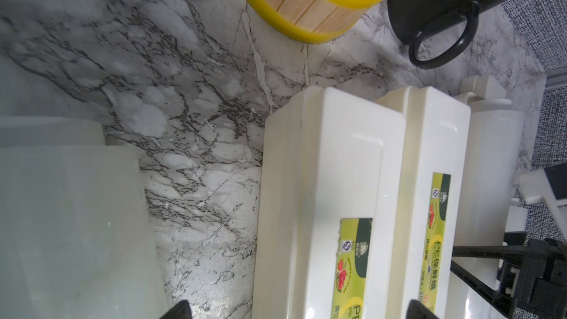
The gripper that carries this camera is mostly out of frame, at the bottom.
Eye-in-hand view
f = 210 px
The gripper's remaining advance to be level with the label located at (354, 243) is 4.4cm.
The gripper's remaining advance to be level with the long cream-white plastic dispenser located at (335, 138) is 5.7cm.
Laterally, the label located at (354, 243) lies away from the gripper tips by 3.8cm to the right.
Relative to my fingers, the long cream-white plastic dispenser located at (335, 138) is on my right.
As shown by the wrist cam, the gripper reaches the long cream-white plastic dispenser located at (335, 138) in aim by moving up.
